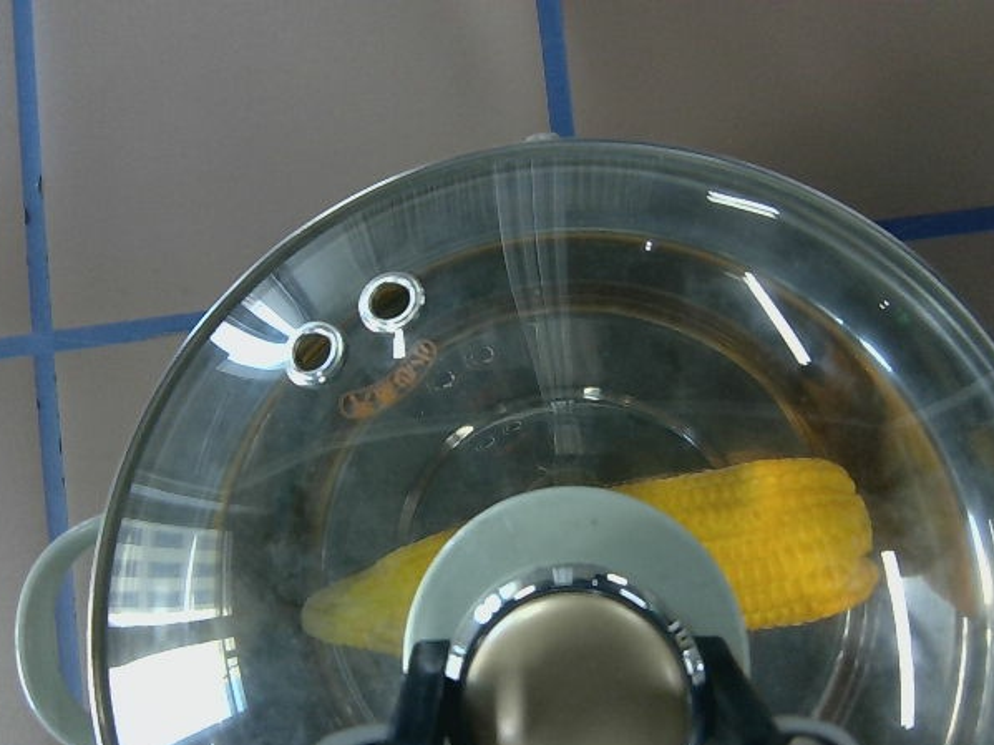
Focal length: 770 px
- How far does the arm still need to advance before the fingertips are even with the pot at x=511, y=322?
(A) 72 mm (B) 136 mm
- A
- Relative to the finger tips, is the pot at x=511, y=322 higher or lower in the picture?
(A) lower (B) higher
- B
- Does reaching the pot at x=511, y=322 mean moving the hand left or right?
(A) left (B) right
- A
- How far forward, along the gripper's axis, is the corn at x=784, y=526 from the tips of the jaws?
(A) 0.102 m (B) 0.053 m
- B
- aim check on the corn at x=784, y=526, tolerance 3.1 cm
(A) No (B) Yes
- A
